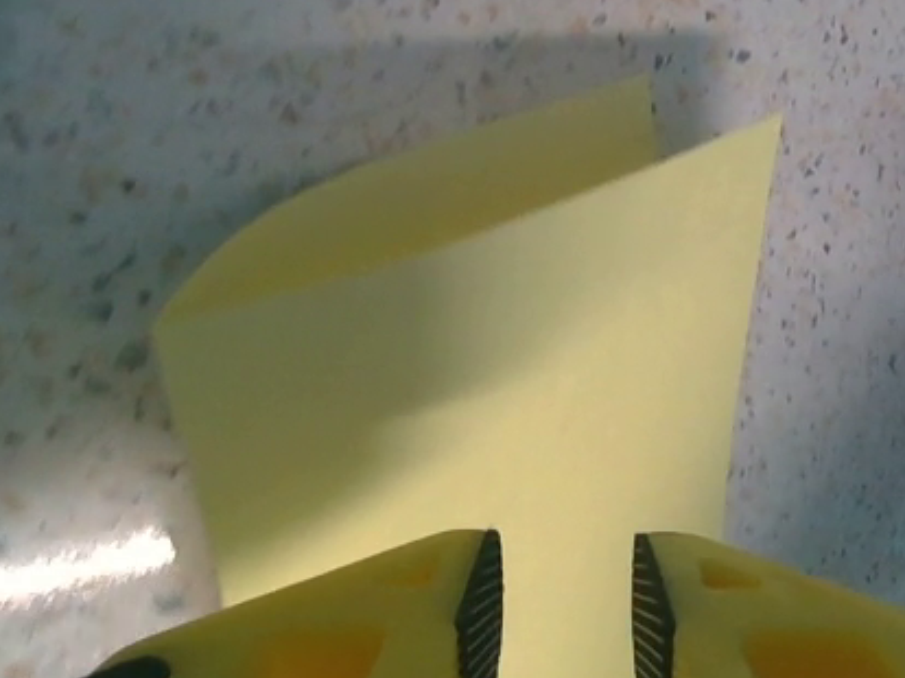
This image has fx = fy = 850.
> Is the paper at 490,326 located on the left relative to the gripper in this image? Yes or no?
yes
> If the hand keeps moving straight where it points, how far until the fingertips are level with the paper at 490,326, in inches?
About 1.8 in along the axis.
